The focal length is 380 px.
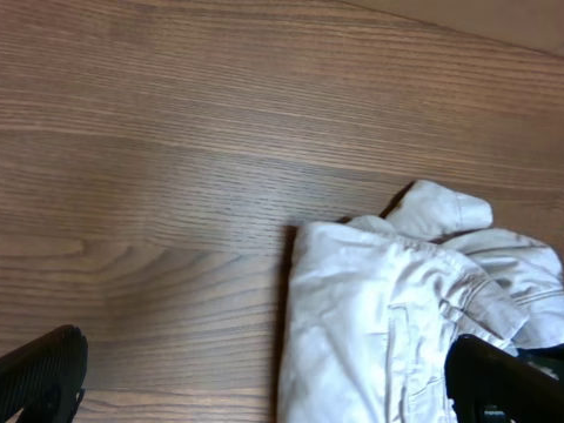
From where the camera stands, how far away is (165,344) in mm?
326

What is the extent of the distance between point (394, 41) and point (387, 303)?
0.261m

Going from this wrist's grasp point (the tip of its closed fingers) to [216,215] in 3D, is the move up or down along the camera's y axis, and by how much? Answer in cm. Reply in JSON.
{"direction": "up", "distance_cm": 3.0}

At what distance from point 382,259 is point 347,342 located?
77 mm

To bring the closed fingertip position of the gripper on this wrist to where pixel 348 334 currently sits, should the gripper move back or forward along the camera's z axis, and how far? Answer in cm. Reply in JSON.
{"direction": "forward", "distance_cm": 22.2}

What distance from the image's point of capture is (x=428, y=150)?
0.398 meters

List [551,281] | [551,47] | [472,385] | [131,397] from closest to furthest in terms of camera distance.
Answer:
[472,385] → [131,397] → [551,281] → [551,47]

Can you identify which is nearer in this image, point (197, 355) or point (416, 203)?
point (197, 355)

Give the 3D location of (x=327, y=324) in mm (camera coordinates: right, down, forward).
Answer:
(38, 95, 321)

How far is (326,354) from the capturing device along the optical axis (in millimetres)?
316

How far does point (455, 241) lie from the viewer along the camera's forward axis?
0.376 m

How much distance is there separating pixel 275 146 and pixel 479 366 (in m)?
0.294

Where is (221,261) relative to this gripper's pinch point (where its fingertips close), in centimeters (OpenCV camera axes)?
(-5.0, 1.1, 24.6)

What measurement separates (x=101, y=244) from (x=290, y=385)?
0.650ft

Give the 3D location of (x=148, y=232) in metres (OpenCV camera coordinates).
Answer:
(-0.115, 0.018, 0.325)

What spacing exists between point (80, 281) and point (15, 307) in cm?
5.2

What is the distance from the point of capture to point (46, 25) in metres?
0.309

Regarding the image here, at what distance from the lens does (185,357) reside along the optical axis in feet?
1.082

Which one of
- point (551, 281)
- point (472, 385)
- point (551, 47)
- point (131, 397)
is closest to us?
point (472, 385)

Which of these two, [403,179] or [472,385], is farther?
[403,179]

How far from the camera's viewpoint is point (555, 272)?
1.174ft

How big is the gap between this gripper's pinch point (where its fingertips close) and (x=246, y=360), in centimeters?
27.0

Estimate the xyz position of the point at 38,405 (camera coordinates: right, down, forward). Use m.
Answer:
(-0.052, 0.041, 0.078)

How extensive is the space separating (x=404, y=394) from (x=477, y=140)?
270mm

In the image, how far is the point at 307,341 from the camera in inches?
12.59

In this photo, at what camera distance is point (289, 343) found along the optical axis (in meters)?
0.324

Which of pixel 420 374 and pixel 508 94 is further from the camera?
pixel 508 94
